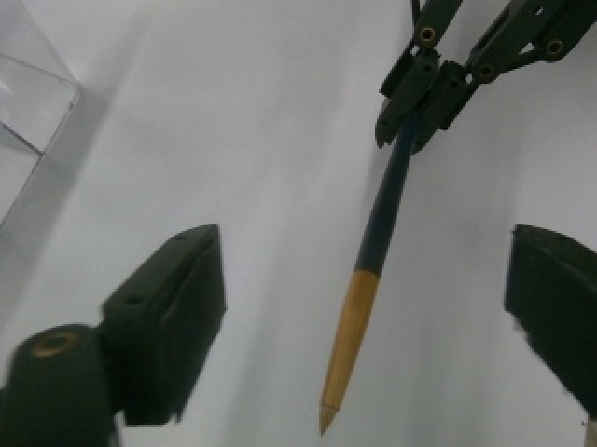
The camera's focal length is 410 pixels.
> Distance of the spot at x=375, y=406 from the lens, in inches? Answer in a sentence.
The spot at x=375, y=406 lies at roughly 7.8in from the camera.
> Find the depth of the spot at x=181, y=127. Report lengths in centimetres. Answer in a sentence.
The spot at x=181, y=127 lies at roughly 21.3cm from the camera.
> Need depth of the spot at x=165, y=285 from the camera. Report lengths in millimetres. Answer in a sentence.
The distance between the lens and the spot at x=165, y=285 is 70mm.
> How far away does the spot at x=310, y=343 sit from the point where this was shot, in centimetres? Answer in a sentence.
The camera is separated from the spot at x=310, y=343 by 20.0cm.
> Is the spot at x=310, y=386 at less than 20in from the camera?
Yes.
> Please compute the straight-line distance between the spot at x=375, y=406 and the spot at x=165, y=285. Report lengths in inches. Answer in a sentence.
Going straight from the spot at x=375, y=406 to the spot at x=165, y=285 covers 6.4in.
